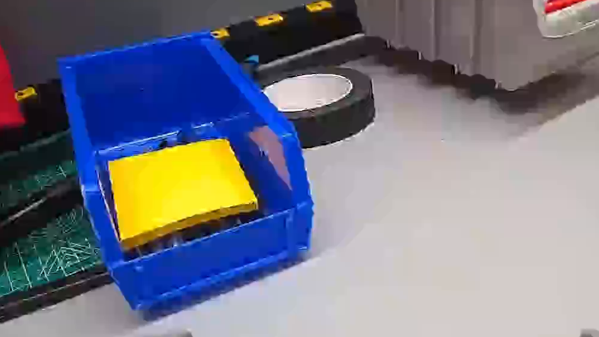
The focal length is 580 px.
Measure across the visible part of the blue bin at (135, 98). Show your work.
Real size ≈ 10.4 cm
Edge pixels: (82, 190), (299, 146)
Apparent size = √((299 - 82)² + (190 - 146)²) = 221 px
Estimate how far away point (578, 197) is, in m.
0.346
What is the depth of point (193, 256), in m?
0.283
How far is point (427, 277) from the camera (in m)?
0.297
